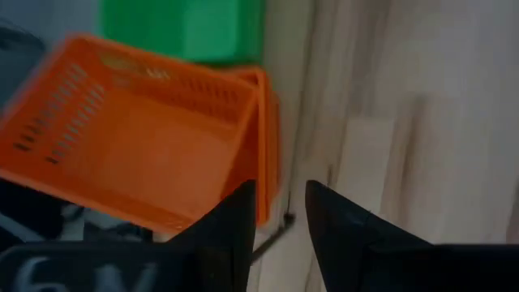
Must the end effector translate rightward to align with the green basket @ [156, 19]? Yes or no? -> no
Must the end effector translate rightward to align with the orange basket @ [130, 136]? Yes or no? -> no
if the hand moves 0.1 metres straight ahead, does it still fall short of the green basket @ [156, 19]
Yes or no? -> yes
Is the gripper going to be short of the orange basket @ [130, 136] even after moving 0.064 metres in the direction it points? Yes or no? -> yes
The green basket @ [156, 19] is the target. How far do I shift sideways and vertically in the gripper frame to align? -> 0.121 metres to the left, 0.090 metres up
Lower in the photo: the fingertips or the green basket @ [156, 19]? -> the fingertips
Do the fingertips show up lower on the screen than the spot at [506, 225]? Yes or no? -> no
